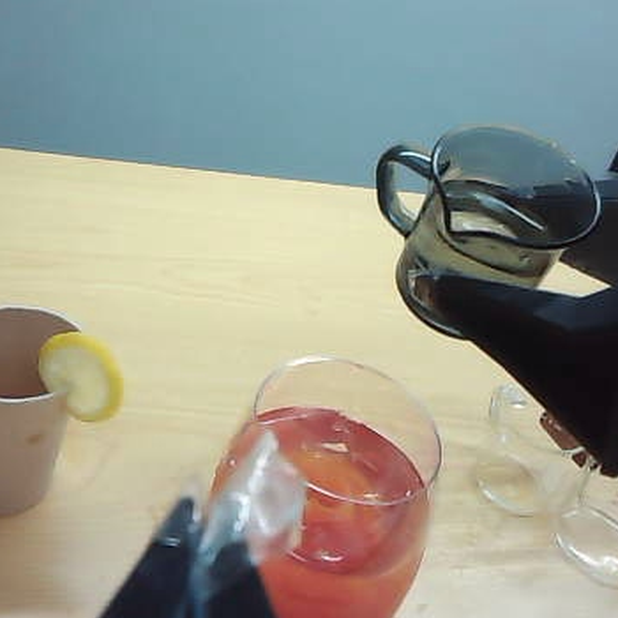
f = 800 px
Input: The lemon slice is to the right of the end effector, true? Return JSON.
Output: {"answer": false}
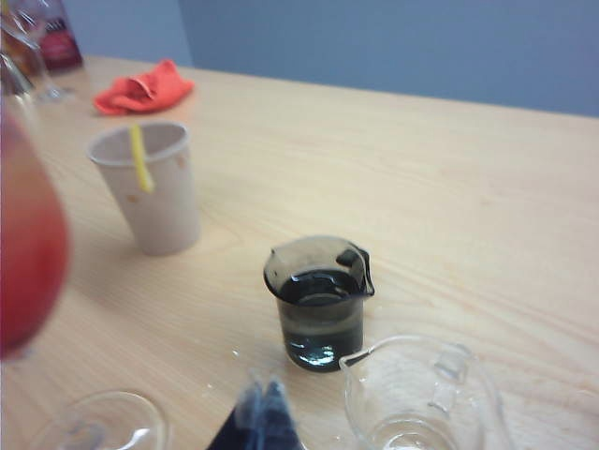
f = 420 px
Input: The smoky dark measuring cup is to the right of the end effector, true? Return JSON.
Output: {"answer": true}
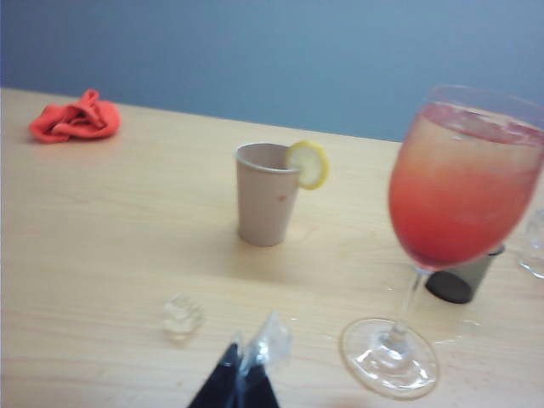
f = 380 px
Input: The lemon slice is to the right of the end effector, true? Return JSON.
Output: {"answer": true}
